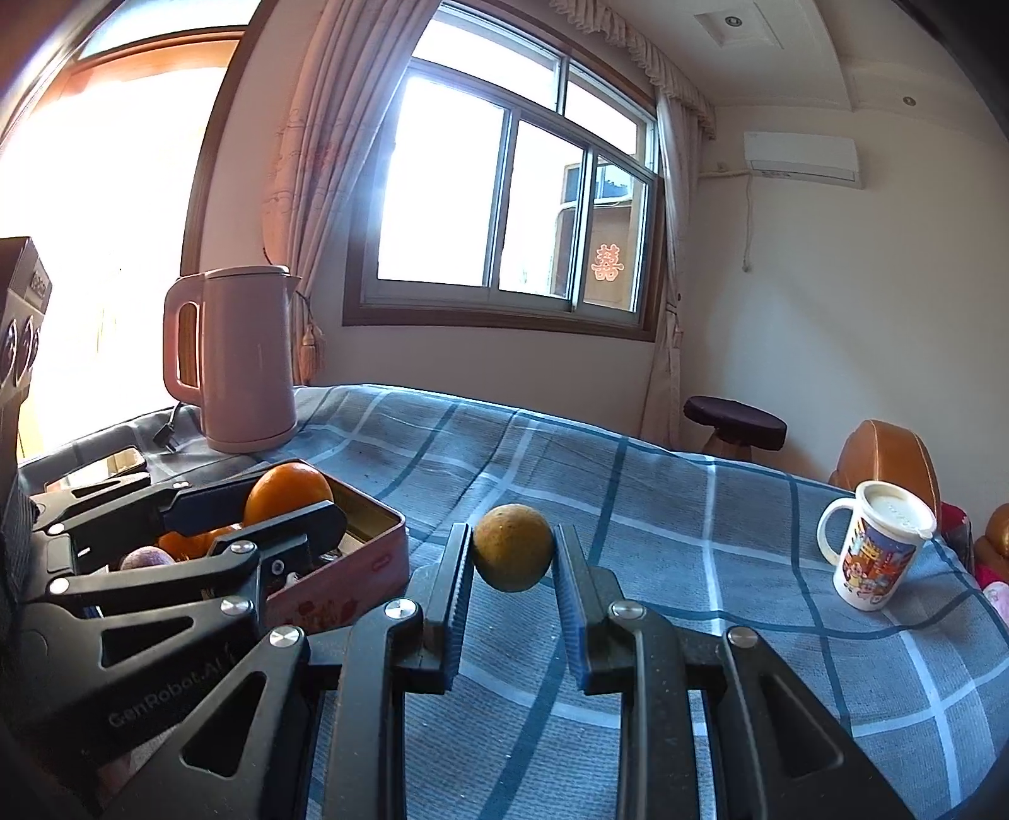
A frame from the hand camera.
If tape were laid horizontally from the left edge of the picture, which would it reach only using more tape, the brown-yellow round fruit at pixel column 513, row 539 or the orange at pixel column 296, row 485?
The brown-yellow round fruit.
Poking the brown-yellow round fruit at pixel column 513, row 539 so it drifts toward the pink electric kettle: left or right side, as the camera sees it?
Right.
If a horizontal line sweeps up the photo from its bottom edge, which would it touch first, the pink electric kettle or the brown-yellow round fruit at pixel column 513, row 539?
The brown-yellow round fruit.
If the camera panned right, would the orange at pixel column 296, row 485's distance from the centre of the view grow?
Yes.
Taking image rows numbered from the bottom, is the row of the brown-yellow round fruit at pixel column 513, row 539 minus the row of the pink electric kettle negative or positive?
Negative.
